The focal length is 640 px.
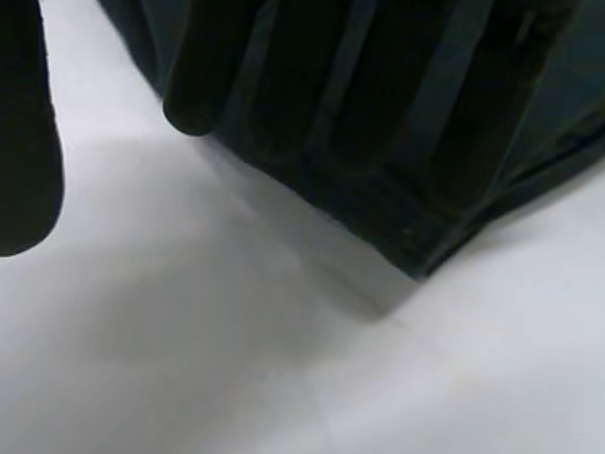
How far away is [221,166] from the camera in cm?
23.7

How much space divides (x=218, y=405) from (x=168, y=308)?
33 millimetres

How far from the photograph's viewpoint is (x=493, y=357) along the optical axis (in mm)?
261

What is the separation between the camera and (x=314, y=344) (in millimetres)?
216

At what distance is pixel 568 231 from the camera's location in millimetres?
335

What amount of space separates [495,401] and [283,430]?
0.096 meters

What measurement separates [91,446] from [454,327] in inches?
5.92

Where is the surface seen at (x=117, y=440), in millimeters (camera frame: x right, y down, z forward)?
(-49, 57, 165)

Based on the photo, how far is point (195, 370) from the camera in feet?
0.615

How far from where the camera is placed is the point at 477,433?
236 mm

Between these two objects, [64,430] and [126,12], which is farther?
[126,12]

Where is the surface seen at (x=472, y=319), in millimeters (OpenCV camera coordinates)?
(68, 37, 265)

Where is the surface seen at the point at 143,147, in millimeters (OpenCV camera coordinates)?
(-56, -28, 222)

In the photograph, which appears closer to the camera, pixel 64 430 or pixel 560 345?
pixel 64 430

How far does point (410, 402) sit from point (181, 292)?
0.294 ft

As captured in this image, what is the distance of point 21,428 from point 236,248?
0.092 m

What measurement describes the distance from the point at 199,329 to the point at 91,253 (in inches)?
1.58

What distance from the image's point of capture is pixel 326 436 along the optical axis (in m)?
0.200

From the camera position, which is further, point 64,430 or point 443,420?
point 443,420

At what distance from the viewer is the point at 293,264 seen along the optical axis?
0.752 feet

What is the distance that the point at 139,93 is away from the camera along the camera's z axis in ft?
0.766
